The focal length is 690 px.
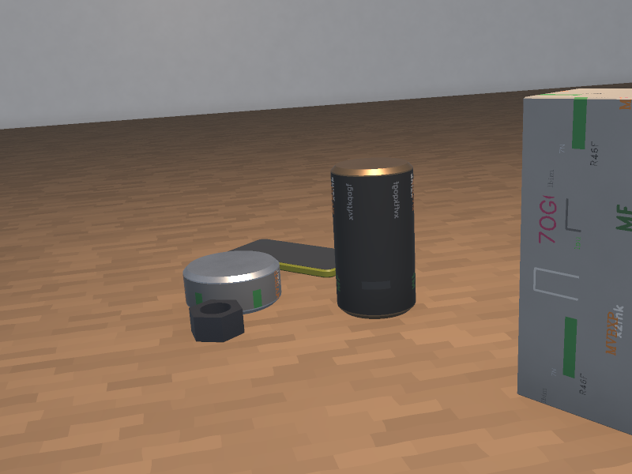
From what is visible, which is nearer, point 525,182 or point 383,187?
point 525,182

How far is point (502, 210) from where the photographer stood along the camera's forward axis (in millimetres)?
888

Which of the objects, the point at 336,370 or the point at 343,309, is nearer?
the point at 336,370

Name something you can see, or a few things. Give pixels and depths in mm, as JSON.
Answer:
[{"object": "can", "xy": [374, 236], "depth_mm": 532}, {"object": "nut", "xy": [216, 323], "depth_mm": 522}]

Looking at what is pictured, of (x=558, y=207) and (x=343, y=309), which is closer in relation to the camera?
(x=558, y=207)

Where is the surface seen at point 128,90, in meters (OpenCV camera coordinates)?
(-0.724, -0.565, 2.652)

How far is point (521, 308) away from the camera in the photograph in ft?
1.334

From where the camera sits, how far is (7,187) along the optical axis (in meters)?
1.282

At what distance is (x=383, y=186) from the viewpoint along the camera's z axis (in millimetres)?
523

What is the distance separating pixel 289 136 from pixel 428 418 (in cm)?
148.2

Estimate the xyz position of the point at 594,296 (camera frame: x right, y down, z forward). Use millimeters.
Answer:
(150, 32, 371)

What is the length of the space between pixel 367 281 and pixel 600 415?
0.683 feet

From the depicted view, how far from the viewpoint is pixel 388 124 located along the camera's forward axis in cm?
197.6

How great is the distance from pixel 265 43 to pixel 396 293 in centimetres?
233.6

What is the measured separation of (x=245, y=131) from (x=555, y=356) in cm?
169.2

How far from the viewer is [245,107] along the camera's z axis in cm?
276.4

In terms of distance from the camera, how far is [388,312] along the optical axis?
549 mm

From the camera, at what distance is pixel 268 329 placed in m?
0.545
